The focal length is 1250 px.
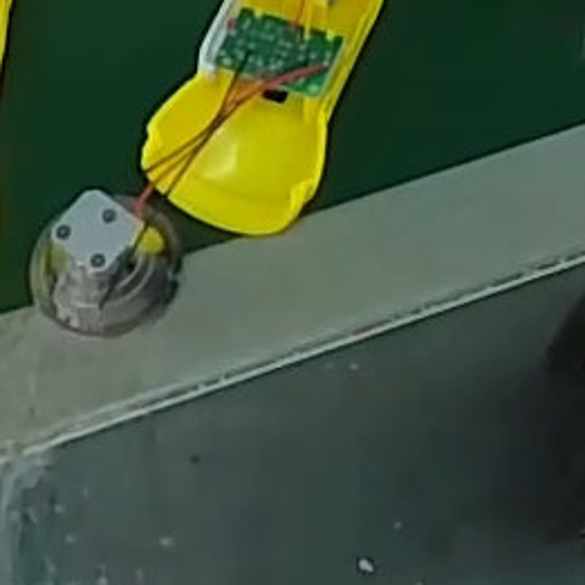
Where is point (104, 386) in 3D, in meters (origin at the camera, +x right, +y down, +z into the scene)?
(-0.053, 0.026, 0.353)

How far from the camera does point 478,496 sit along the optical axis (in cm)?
33.8

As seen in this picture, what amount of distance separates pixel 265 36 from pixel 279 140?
0.03 meters

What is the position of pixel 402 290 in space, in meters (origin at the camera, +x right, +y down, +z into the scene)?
(0.032, -0.001, 0.361)

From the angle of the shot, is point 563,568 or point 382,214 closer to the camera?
point 563,568

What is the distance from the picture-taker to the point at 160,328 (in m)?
0.36

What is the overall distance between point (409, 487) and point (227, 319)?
70 mm

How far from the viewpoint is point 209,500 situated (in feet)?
1.12

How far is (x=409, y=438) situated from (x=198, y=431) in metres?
0.06

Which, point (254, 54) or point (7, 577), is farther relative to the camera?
point (254, 54)

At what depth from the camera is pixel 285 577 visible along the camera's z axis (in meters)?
0.33

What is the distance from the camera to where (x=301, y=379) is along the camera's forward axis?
0.35 meters

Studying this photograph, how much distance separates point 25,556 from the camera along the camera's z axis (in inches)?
13.18

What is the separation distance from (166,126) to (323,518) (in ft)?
0.39

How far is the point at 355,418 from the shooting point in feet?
1.14

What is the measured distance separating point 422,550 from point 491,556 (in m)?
0.02

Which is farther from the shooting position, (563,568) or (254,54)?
(254,54)

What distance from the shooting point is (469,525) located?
33.6 centimetres

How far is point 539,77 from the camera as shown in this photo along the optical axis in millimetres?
452

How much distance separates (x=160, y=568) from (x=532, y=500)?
100 mm

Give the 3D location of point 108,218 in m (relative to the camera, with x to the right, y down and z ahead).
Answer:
(-0.050, -0.020, 0.342)
